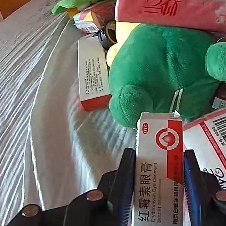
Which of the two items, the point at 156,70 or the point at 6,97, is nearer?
the point at 156,70

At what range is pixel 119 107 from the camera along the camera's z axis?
0.17 metres

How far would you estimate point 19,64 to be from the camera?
366mm

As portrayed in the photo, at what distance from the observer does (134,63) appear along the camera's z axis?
0.606 ft

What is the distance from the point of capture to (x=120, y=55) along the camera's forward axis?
204 mm

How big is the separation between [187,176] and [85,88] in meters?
0.19

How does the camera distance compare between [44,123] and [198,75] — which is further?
[44,123]

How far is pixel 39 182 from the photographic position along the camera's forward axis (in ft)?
0.72

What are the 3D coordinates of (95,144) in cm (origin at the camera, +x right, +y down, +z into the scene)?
(-2.1, 3.5, 23.8)

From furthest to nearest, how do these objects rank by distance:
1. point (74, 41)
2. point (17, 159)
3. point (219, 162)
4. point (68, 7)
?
point (74, 41) → point (68, 7) → point (17, 159) → point (219, 162)

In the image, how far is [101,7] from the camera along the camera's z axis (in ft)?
1.05

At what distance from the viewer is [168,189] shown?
102 mm

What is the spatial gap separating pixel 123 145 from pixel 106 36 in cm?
16.2

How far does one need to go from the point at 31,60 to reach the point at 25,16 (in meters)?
0.23

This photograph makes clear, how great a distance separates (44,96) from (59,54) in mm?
91

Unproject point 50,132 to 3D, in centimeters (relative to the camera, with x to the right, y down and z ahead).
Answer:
(-7.6, 2.4, 25.0)

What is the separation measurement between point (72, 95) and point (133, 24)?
122 mm

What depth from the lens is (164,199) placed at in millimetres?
100

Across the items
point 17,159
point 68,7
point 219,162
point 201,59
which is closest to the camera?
point 219,162

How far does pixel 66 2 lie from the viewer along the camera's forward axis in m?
0.31

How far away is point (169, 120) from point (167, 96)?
66 mm

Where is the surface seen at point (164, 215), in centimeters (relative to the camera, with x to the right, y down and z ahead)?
(2.4, 5.2, 9.7)

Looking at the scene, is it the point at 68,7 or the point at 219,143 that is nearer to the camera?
the point at 219,143
